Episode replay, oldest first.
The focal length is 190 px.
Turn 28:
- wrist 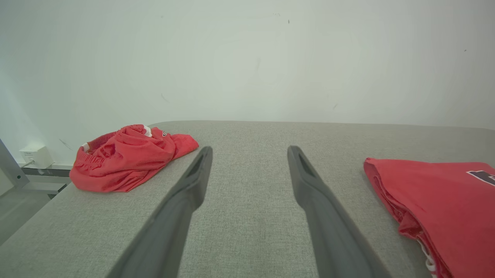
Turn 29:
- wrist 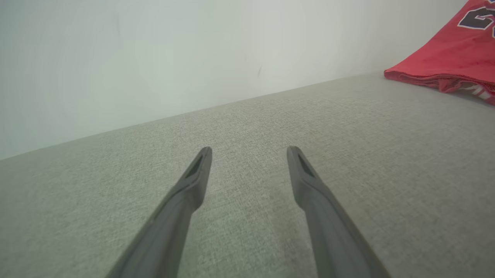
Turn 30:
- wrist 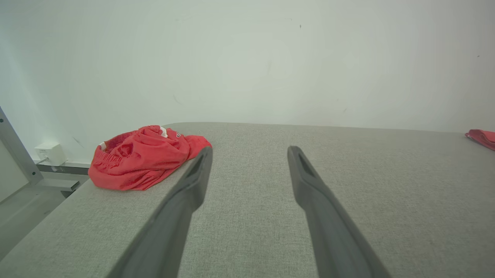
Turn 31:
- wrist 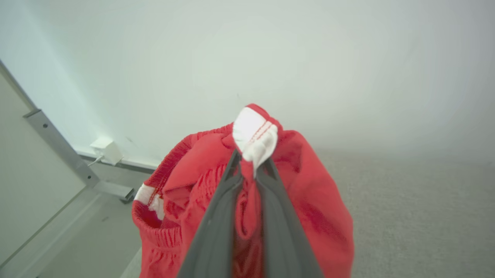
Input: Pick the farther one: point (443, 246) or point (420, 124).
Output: point (420, 124)
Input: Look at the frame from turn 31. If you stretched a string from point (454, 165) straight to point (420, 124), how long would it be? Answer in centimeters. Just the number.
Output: 11.1
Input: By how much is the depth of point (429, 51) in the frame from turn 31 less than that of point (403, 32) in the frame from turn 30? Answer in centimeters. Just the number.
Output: 23.2
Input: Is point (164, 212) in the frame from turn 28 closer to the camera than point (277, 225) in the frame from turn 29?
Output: yep
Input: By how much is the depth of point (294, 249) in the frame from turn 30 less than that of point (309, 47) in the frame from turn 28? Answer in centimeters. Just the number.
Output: 35.6
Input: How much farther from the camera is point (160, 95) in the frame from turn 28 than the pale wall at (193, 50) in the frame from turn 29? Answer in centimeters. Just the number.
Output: 24.9
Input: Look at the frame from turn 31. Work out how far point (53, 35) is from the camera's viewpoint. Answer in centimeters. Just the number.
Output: 50.4
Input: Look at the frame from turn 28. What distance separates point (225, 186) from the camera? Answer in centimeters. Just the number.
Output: 27.3
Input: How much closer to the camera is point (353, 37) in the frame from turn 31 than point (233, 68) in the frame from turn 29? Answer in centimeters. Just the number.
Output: 12.8
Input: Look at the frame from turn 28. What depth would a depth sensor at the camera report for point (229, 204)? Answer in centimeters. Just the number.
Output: 24.8
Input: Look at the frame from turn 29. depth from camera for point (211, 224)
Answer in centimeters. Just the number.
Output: 11.6
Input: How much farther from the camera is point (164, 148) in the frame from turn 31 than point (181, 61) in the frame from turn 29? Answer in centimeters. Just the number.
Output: 21.3
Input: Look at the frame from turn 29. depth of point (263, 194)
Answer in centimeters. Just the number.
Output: 13.2
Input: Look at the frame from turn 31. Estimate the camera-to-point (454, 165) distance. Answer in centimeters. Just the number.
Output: 35.4
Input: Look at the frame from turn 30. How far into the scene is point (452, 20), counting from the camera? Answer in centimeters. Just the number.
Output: 49.9
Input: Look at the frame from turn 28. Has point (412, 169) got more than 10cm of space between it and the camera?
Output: yep
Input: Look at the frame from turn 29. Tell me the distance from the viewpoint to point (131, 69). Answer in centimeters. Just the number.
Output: 36.9
